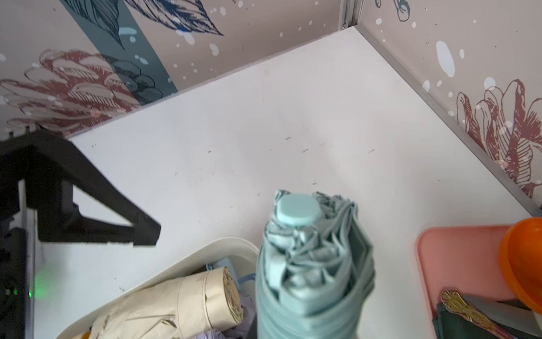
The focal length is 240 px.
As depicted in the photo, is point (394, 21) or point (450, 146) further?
point (394, 21)

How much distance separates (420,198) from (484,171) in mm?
122

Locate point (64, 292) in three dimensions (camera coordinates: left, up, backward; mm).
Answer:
(294, -166, -367)

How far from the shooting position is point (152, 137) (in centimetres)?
48.4

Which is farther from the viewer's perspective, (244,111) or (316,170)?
(244,111)

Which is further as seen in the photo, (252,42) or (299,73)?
(252,42)

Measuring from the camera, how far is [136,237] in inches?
6.57

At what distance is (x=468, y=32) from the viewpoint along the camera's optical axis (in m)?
0.374

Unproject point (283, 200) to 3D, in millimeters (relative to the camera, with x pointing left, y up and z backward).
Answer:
(-5, -10, -78)

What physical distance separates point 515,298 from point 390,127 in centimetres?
29.2

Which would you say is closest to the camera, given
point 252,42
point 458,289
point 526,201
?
point 458,289

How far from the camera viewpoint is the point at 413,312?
28.5 cm

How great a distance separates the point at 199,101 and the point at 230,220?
10.01 inches

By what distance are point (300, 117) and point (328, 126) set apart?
56 millimetres

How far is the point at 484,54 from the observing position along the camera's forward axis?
362mm

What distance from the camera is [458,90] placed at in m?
0.418

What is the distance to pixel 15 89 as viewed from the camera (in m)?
0.486

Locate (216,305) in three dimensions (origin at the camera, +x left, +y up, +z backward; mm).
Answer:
(53, -127, -238)

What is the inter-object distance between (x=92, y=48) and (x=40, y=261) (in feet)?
1.141

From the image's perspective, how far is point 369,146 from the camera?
411 mm

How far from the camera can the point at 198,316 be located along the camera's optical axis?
23.7 centimetres

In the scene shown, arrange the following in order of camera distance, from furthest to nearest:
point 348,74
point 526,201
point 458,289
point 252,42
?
point 252,42, point 348,74, point 526,201, point 458,289

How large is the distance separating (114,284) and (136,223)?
26.9 centimetres
